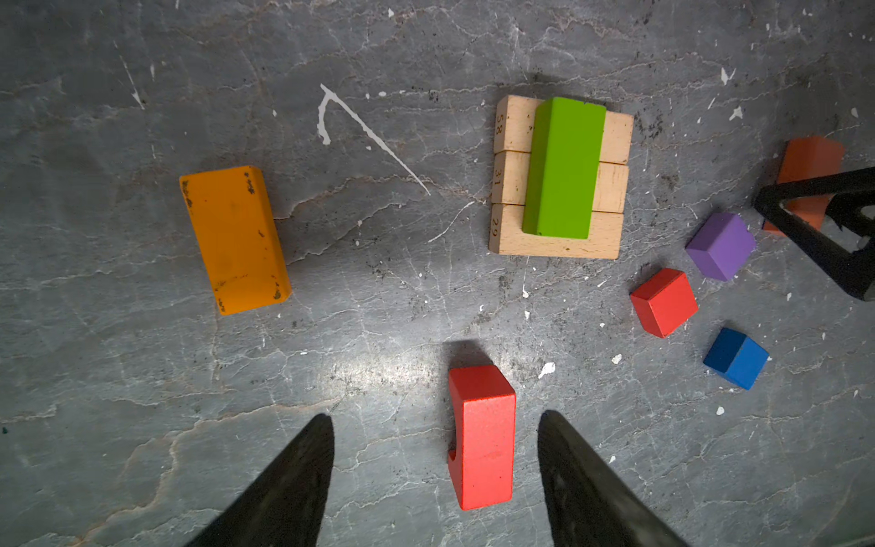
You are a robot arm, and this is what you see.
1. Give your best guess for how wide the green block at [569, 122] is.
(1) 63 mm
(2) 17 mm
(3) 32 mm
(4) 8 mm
3
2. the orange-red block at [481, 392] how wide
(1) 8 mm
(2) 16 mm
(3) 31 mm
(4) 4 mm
3
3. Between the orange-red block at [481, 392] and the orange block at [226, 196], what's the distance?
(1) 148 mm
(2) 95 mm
1
